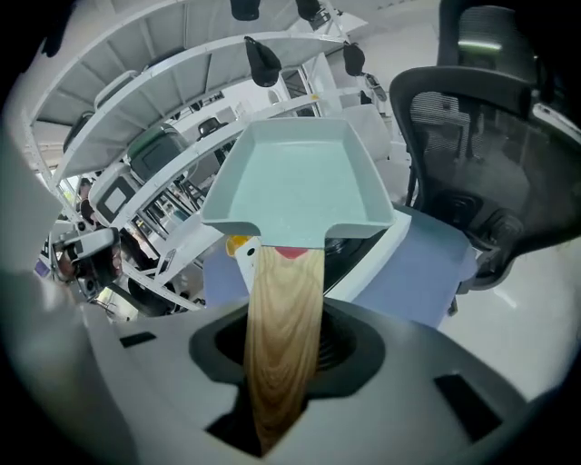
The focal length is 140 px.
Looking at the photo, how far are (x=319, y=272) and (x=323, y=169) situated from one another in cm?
12.9

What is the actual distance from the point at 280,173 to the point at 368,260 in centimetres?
18.8

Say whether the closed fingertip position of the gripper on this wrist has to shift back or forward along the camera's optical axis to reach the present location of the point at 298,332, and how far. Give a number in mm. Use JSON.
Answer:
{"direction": "back", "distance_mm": 37}

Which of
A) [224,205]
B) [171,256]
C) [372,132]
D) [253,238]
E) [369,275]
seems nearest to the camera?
[224,205]

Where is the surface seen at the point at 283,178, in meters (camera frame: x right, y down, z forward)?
(-0.010, -0.059, 0.157)

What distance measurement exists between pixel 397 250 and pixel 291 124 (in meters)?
0.323

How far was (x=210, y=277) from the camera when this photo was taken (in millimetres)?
423

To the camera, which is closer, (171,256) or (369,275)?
(369,275)

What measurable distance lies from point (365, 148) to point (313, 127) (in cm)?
8.6

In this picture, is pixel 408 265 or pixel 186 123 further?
pixel 186 123

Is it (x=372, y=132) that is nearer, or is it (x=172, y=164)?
(x=172, y=164)

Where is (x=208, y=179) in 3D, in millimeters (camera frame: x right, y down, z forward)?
(-867, -511, 1255)

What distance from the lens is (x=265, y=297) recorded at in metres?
0.080

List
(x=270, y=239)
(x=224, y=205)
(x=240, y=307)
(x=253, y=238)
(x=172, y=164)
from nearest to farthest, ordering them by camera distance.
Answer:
(x=240, y=307) → (x=270, y=239) → (x=224, y=205) → (x=253, y=238) → (x=172, y=164)

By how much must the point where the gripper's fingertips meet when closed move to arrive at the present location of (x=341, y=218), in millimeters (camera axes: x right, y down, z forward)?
(59, -64, 32)

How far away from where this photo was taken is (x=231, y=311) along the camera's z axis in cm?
7.3

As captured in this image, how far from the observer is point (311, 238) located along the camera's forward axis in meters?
0.101

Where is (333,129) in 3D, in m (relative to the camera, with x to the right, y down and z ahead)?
(0.063, -0.149, 0.176)

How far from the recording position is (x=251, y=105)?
3055 millimetres

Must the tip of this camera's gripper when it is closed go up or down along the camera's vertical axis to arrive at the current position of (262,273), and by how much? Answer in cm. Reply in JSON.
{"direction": "up", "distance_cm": 2.2}

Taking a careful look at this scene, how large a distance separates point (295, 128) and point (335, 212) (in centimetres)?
14.5

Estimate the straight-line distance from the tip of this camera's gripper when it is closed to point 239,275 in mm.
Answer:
331

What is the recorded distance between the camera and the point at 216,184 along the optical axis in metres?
0.128

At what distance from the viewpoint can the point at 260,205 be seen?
0.143 metres

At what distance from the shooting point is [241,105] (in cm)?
333.4

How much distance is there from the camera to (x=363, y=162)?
142 mm

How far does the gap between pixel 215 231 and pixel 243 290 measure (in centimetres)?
44.4
